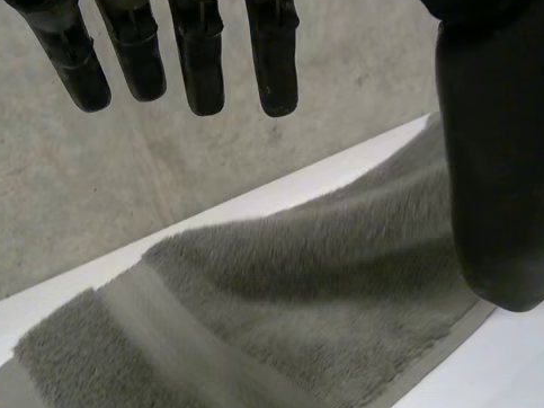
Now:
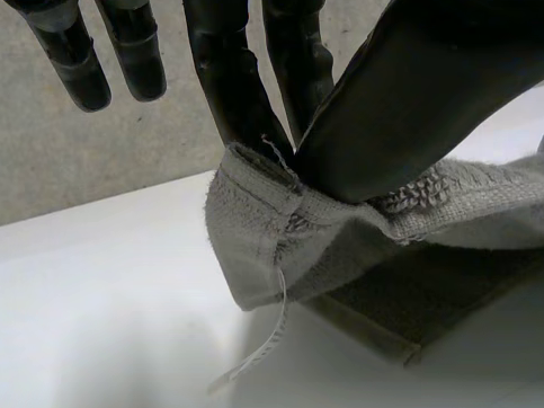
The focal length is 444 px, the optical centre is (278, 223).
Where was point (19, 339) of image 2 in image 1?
out of view
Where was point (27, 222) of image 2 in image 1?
out of view
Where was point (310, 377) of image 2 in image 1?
out of view
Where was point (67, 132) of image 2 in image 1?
out of view
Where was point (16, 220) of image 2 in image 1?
out of view
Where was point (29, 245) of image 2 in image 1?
out of view
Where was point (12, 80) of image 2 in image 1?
out of view
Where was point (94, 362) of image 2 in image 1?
out of view
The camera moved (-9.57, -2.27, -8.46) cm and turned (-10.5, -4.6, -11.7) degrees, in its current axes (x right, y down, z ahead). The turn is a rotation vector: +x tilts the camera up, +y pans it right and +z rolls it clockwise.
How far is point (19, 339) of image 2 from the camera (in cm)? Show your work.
In image 1: out of view, so can't triangulate
Depth: about 34.4 cm
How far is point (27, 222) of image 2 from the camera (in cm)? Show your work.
In image 1: out of view, so can't triangulate
Depth: about 60.4 cm
